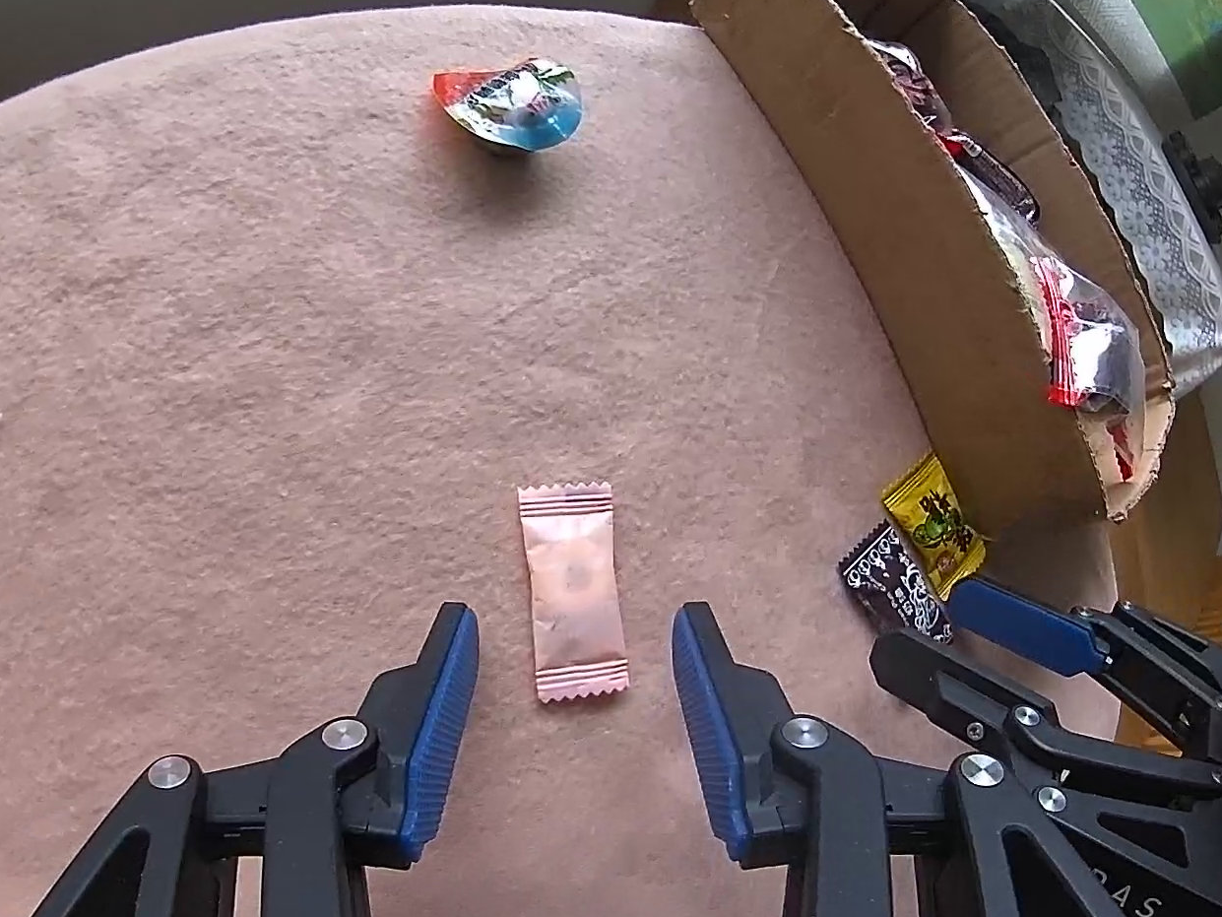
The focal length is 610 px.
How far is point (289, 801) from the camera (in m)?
0.06
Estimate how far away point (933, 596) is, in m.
0.17
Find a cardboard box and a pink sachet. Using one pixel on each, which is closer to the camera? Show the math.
Cardboard box: pixel (886, 223), depth ≈ 17.2 cm
Pink sachet: pixel (574, 594), depth ≈ 13.5 cm
Depths: 13.5 < 17.2
Closer: pink sachet
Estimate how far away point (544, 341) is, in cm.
15.0
